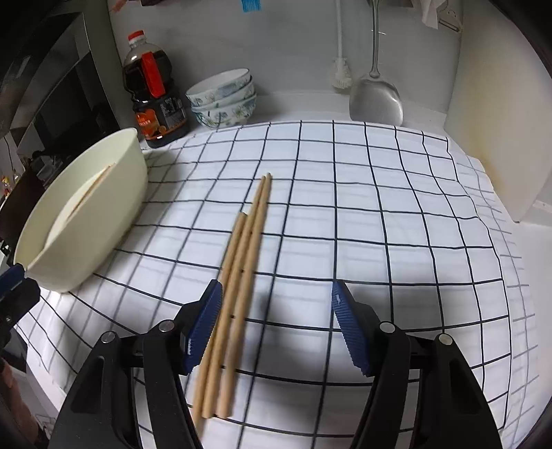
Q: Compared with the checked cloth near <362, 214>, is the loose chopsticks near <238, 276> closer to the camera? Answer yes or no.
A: yes
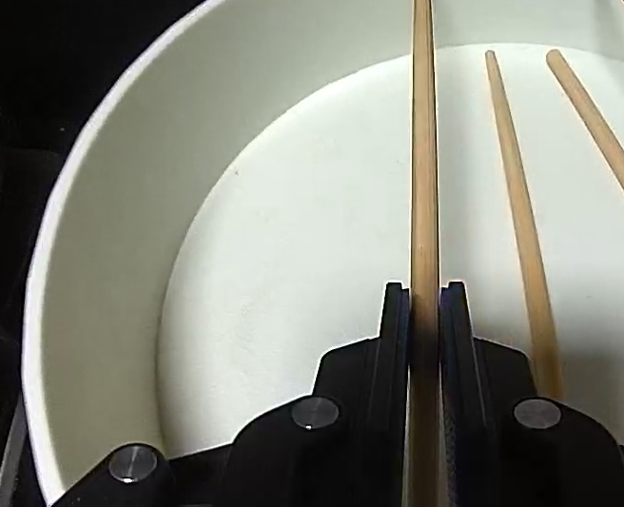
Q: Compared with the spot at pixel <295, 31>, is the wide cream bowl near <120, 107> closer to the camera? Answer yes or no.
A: yes
